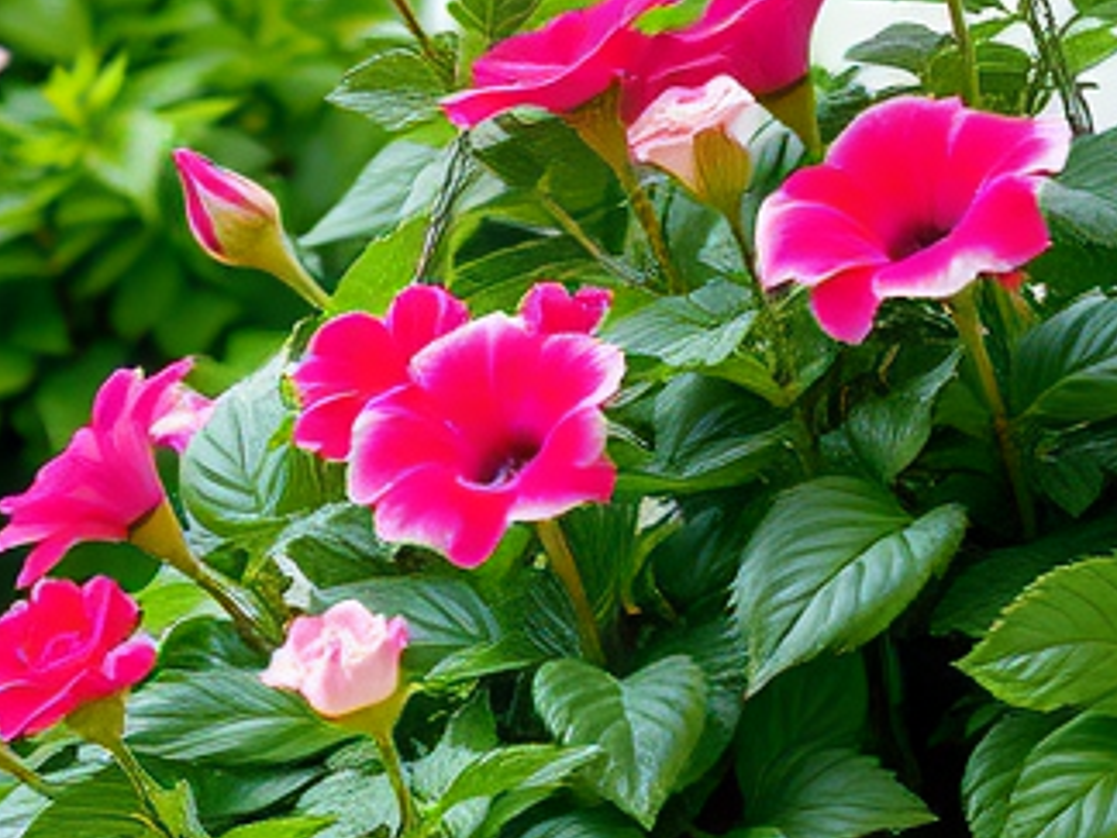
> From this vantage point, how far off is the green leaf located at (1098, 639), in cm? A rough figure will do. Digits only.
162
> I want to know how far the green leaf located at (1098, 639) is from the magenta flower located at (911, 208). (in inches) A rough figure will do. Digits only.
5
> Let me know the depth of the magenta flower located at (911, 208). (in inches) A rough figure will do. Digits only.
63
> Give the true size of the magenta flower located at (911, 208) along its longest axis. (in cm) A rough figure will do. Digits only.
9
